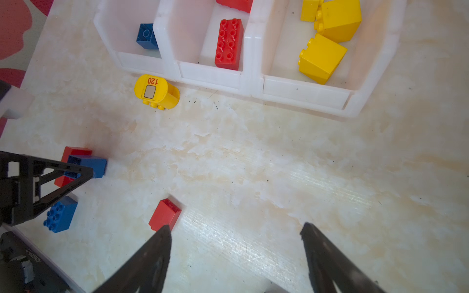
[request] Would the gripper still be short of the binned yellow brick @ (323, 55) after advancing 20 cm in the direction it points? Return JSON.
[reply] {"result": false}
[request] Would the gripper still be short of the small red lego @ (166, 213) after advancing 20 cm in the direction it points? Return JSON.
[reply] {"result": false}
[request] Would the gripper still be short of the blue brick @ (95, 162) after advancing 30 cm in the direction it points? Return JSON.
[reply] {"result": false}
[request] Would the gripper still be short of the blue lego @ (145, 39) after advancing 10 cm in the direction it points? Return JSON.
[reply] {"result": true}
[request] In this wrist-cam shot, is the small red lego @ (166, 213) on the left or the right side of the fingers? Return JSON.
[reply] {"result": "left"}
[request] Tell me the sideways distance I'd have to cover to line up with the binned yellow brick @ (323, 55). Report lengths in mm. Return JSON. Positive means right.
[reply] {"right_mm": 102}
